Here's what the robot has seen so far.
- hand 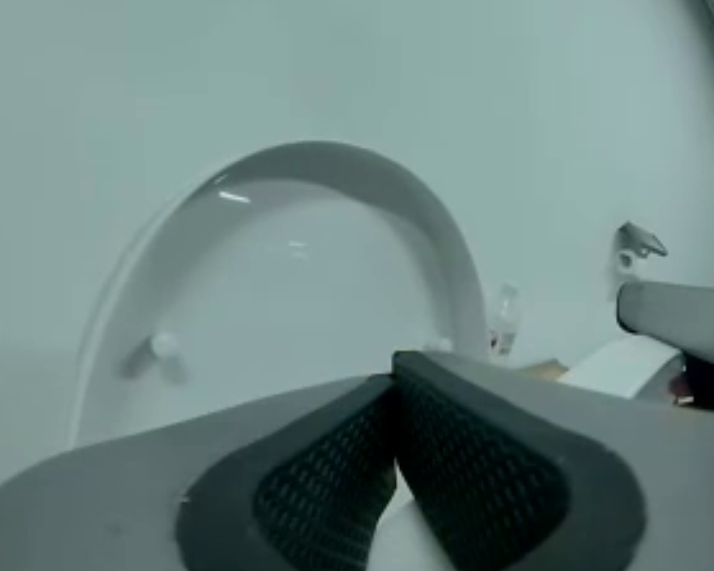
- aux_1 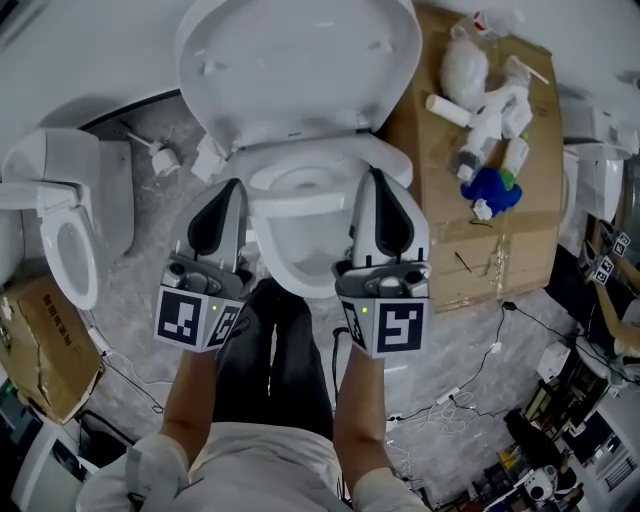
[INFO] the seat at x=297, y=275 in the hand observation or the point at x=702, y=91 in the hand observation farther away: the point at x=702, y=91 in the hand observation
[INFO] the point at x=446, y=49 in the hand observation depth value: 56.7 centimeters
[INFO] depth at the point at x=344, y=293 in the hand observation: 33.4 centimeters
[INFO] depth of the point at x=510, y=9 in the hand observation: 62.5 centimeters
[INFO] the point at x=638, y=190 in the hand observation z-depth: 109.5 centimeters
